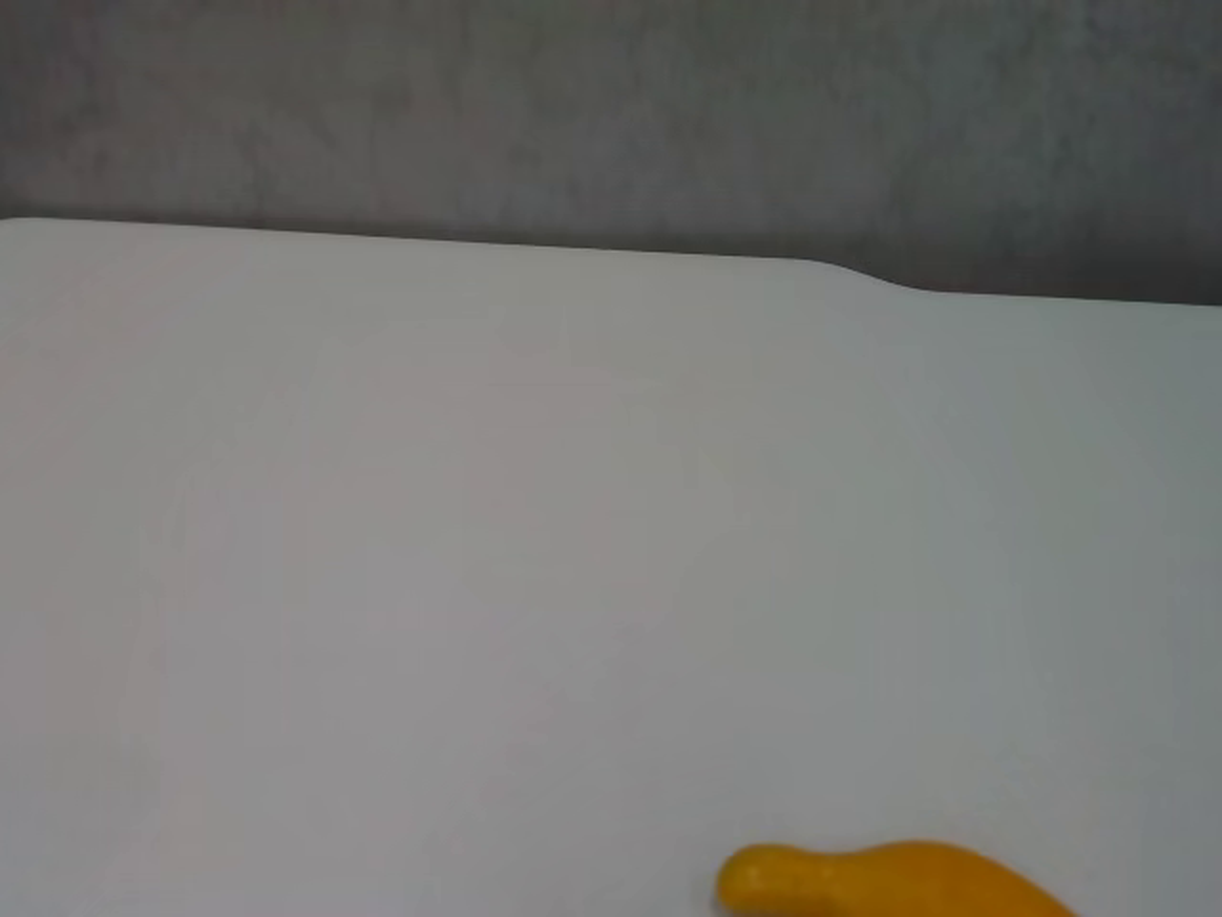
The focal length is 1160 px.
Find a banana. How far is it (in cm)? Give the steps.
Position in the image: (896, 881)
Opposite edges: (716, 878), (1028, 878)
Span in pixels = 1028 - 716 = 312 px
Real span ≈ 7.0 cm
Distance = focal length × real span / span in pixels = 1160 × 7.0 / 312 = 26.0 cm
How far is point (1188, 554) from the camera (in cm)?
39.1
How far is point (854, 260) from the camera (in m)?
0.546
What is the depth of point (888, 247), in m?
0.541
